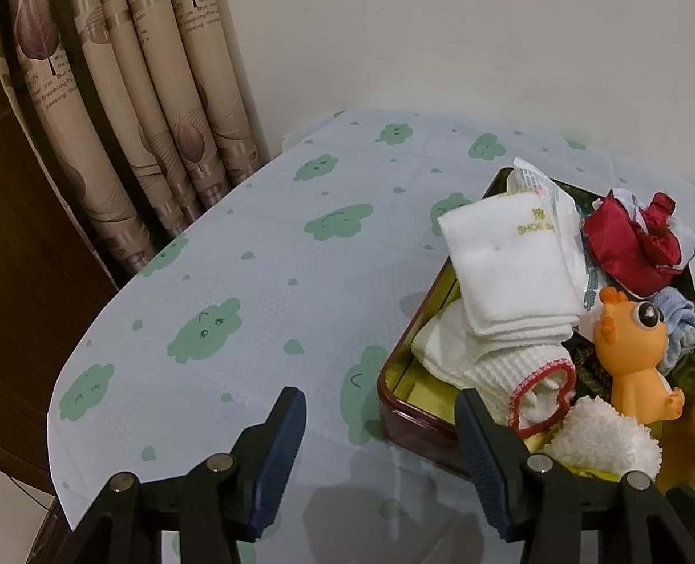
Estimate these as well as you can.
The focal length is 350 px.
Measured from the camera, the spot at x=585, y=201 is 0.240 meters away.
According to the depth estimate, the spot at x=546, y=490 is 0.057 meters from the camera.
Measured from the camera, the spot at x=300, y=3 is 0.440 meters away.
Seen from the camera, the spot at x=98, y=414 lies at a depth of 0.199 meters.
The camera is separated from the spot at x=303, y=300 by 0.253 meters.
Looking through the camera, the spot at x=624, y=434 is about 0.110 meters away.
